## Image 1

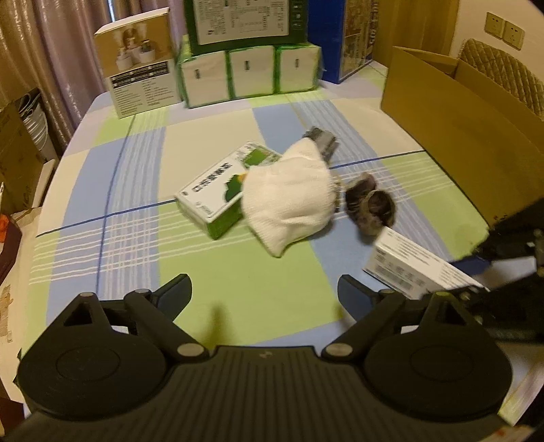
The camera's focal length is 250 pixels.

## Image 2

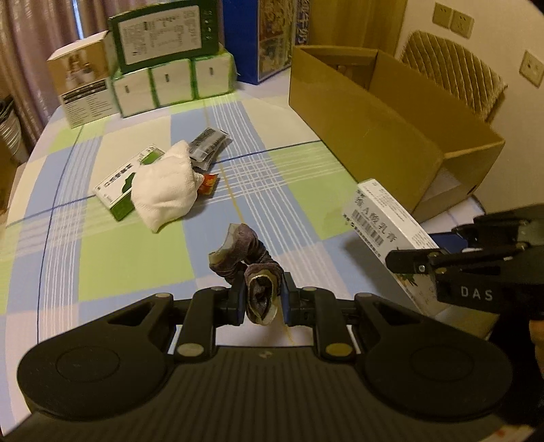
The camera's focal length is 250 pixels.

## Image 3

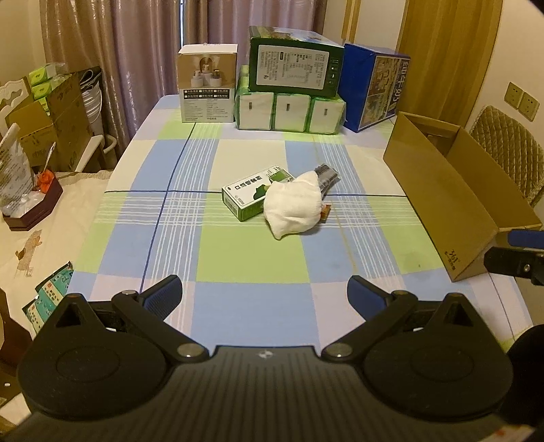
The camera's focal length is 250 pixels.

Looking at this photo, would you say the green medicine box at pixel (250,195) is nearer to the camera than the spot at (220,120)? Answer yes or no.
yes
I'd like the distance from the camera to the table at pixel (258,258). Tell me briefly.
It's 34.4 centimetres away.
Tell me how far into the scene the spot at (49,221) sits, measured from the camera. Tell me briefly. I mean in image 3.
Roughly 66.4 centimetres.
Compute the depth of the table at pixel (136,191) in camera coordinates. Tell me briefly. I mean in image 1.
Estimated at 28.9 centimetres.
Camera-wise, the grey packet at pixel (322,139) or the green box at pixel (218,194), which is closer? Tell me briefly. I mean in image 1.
The green box, I think.
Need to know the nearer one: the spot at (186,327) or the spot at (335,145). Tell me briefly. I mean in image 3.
The closer one is the spot at (186,327).
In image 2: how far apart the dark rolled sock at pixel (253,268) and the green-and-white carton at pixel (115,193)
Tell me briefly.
~24.6 centimetres
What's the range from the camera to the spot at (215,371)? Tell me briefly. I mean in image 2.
It's about 5.2 centimetres away.
